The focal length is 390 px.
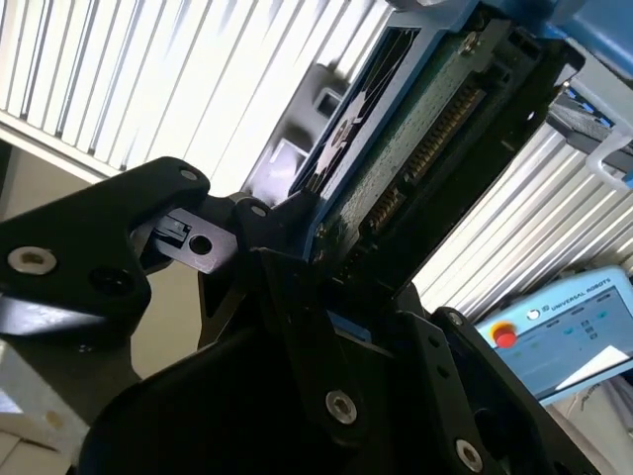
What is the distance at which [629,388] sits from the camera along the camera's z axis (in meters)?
0.819

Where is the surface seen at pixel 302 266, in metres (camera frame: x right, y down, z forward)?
(-0.003, 0.008, 0.098)

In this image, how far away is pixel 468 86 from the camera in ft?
0.301

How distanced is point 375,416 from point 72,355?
0.056 m

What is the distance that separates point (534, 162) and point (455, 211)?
443 millimetres

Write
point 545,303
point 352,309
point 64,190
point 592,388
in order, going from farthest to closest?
point 64,190 → point 592,388 → point 545,303 → point 352,309

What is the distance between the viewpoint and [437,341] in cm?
9.8

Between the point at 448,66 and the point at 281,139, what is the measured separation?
1.231ft

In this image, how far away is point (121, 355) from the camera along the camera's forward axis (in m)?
0.068

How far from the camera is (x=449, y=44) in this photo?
10.4 centimetres

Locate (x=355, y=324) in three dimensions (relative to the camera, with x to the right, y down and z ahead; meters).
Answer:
(0.012, 0.026, 0.115)

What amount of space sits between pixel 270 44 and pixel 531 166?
1.109 ft

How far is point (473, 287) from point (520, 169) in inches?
7.12

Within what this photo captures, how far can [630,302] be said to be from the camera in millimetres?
517

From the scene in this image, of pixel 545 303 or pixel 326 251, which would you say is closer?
pixel 326 251

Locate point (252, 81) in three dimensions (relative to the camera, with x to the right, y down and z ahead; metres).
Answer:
(-0.070, -0.172, 0.437)

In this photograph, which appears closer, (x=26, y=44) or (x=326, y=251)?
(x=326, y=251)

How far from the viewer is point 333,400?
0.221ft

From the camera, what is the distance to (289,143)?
454mm

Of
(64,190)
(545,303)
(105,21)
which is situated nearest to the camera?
(105,21)

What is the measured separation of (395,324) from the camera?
0.353ft

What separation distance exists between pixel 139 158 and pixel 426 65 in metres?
0.462

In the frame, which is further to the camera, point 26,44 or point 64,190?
point 64,190
